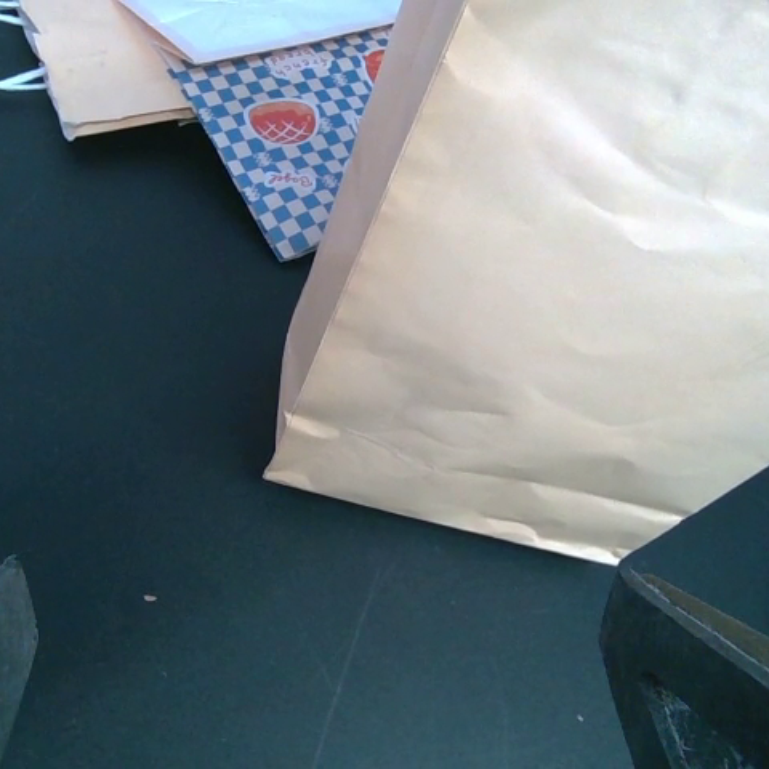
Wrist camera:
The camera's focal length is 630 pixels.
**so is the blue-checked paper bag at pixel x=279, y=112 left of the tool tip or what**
yes

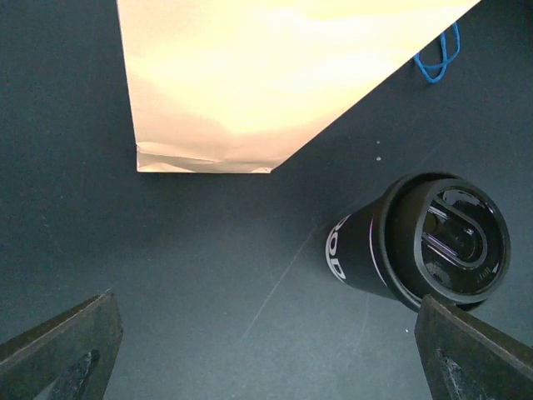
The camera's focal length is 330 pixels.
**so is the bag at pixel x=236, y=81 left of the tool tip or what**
yes

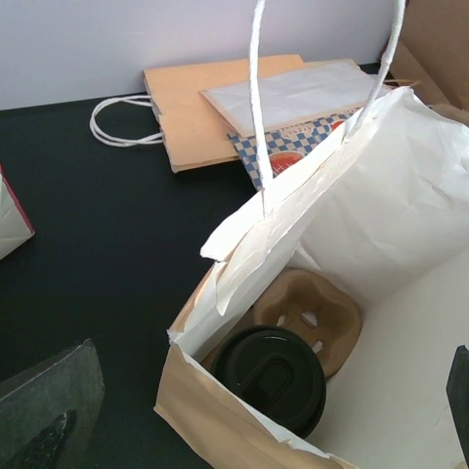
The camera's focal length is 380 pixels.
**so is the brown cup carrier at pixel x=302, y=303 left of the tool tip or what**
no

